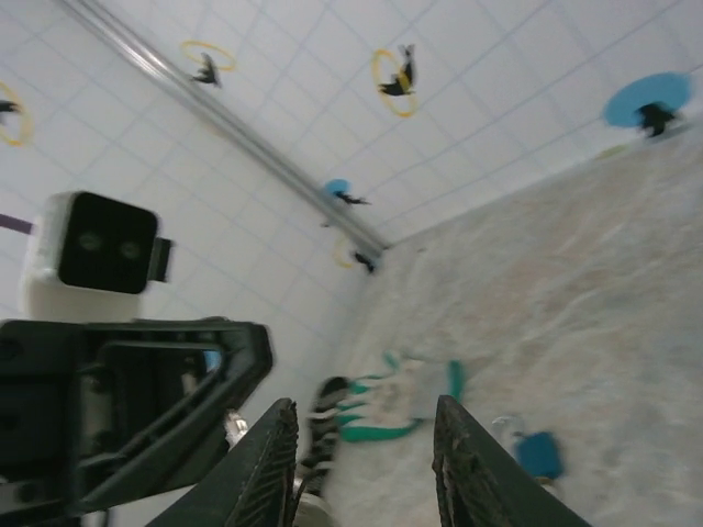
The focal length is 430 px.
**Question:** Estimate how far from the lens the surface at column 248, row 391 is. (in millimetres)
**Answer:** ~143 mm.

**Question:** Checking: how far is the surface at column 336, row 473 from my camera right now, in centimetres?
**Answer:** ~56.5 cm.

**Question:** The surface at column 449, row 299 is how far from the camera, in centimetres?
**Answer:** ~61.1 cm.

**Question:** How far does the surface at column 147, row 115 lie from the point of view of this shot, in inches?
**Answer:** ~30.4 in.

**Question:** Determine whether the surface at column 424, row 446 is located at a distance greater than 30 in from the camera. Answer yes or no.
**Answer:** No.

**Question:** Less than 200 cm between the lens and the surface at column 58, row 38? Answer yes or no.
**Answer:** Yes.

